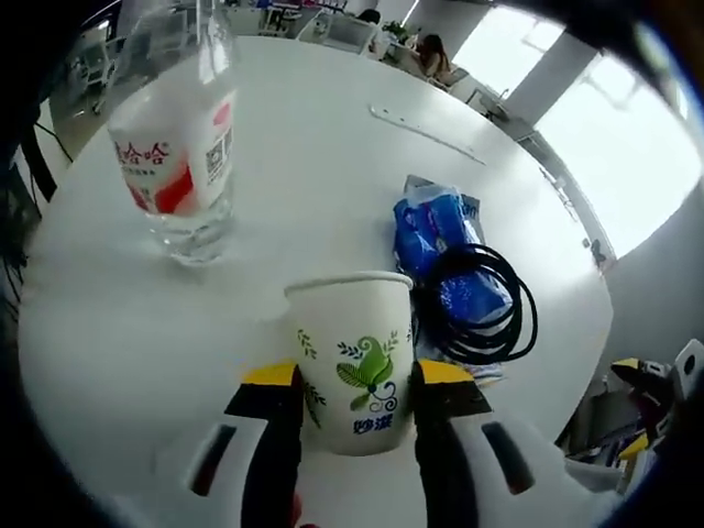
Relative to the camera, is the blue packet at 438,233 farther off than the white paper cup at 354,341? Yes
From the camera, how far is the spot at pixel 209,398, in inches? 3.9 inches.
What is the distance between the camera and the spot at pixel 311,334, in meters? The camera is 0.089 meters from the spot at pixel 311,334.
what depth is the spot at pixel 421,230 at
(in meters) 0.194 meters, roughly.
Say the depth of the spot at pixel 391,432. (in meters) Looks like 0.081 meters.
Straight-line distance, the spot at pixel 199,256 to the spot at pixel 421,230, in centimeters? Roughly 17.3 centimeters in a straight line.
